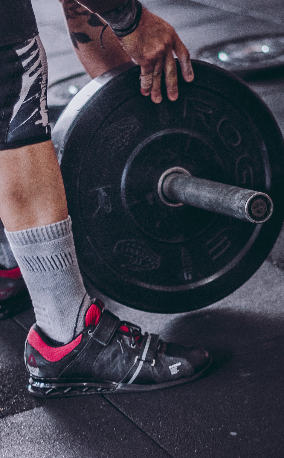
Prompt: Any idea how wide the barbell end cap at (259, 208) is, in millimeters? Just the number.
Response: 47

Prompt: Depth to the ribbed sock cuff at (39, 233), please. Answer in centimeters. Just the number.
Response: 111.8

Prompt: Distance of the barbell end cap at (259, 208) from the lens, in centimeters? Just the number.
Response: 108.2

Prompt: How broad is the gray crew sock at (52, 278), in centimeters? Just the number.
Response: 8.6

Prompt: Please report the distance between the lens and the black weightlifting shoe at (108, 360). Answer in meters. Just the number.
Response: 1.203

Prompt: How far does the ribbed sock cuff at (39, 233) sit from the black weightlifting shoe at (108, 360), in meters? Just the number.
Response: 0.249

